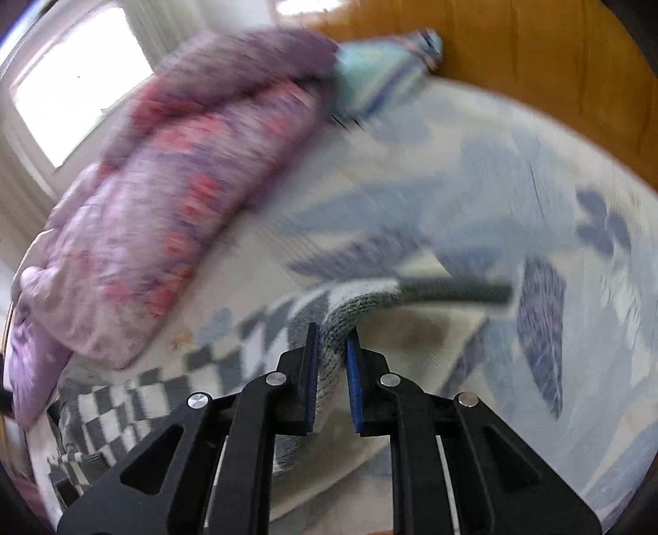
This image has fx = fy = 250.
(1) What's the straight distance from the surface at <420, 244> over to the surface at <441, 388>?
A) 6.5 inches
B) 9.4 inches
C) 13.8 inches
D) 4.4 inches
Solution: A
(2) The surface at <356, 119> and the surface at <474, 86>: distance?
A) 102.6 inches
B) 26.2 inches
C) 51.9 inches
D) 13.3 inches
Solution: D
(3) how far away is the surface at <474, 86> from the camera in this shot
A) 16.8 inches
B) 25.2 inches
Solution: A
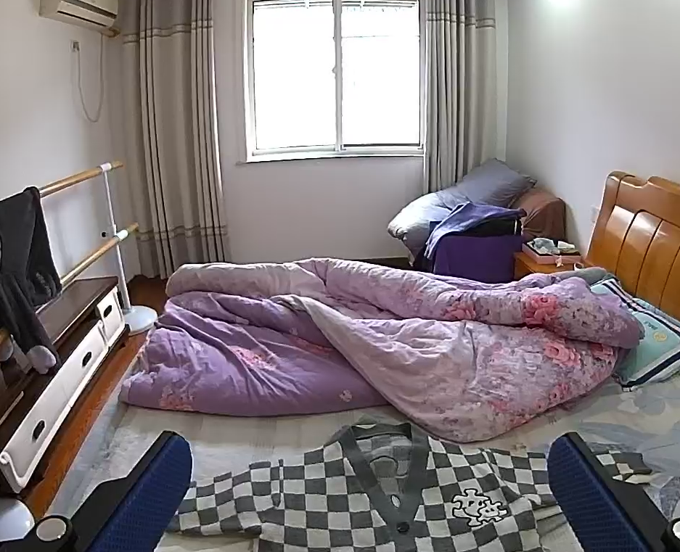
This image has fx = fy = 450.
(4) What's the straight distance from the surface at <138, 11> over to the surface at <332, 107>?
A) 123.6 inches
B) 69.4 inches
Solution: B
(5) The surface at <334, 341> and the surface at <474, 275>: distance?
A) 56.5 inches
B) 26.6 inches
C) 12.6 inches
D) 119.9 inches
Solution: A
(6) how far away is the surface at <474, 275> from the camera in this shot
A) 49.2 inches
B) 98.1 inches
C) 24.7 inches
Solution: B
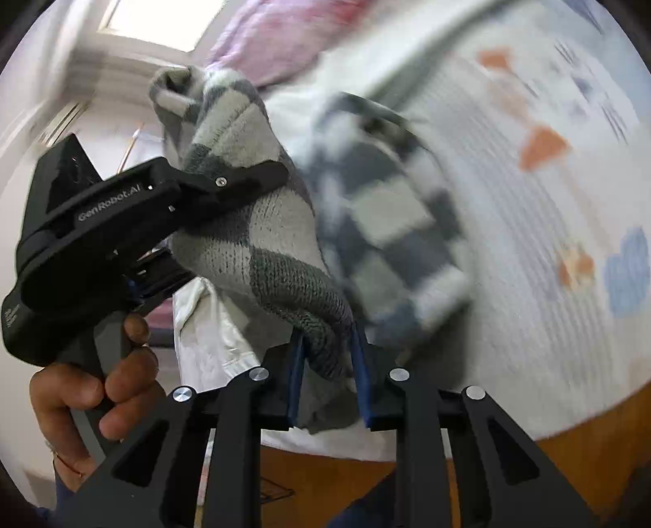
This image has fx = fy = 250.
(7) What's the straight distance from the surface at <444, 161> over to the surface at <289, 110>?
A) 60.9 inches
B) 29.2 inches
C) 14.0 inches
Solution: C
(8) The surface at <443, 222> and the surface at <490, 204>: distance?
A) 1.0 inches
B) 1.9 inches
C) 6.6 inches
D) 3.5 inches
Solution: B
(9) how far away is the surface at <507, 166> from the camera in this shot
A) 6.4 inches
B) 4.1 inches
Solution: A
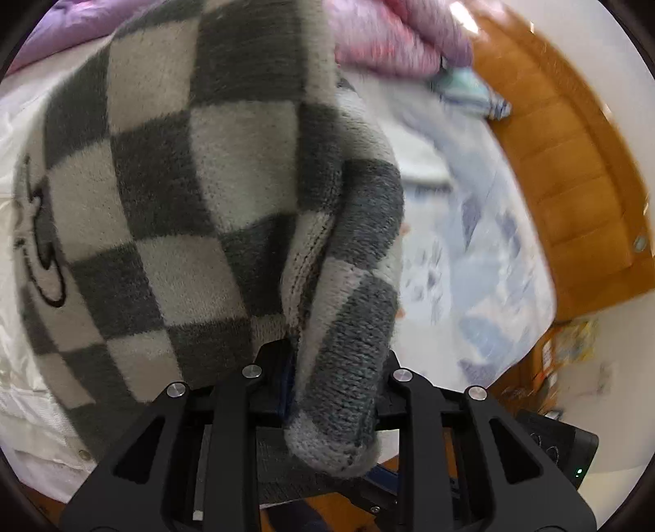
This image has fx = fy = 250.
(10) What's the straight distance from the surface at <416, 101> over to the surface at <475, 349>?
A) 13.5 inches
B) 25.4 inches
Solution: B
(11) The surface at <351, 346> and the surface at <451, 138>: distance?
A) 14.7 inches
B) 29.3 inches
Solution: B
(12) how far away is the surface at <475, 349> from the camera in this shot
A) 16.1 inches
B) 32.2 inches
C) 8.0 inches
Solution: A
